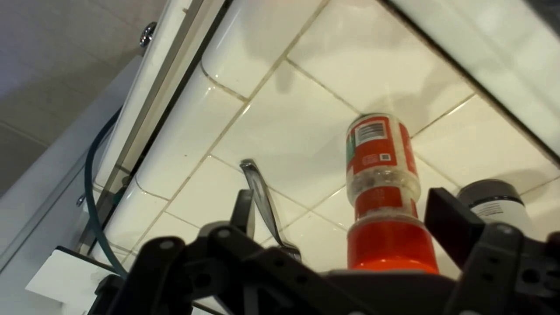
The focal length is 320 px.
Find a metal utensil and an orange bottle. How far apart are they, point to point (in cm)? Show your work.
Metal utensil: pixel (262, 197), depth ≈ 30.9 cm
Orange bottle: pixel (381, 148), depth ≈ 20.2 cm
Gap in the image plane ≈ 9.2 cm
Depth gap = 30.9 - 20.2 = 10.7 cm
Straight-line distance = sqrt(gap in the image plane^2 + depth gap^2) = sqrt(9.2^2 + 10.7^2) = 14.1 cm
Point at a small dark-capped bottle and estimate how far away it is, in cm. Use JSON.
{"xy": [499, 203], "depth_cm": 23.5}
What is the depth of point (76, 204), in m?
0.612
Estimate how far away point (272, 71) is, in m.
0.222
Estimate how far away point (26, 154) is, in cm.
159.0
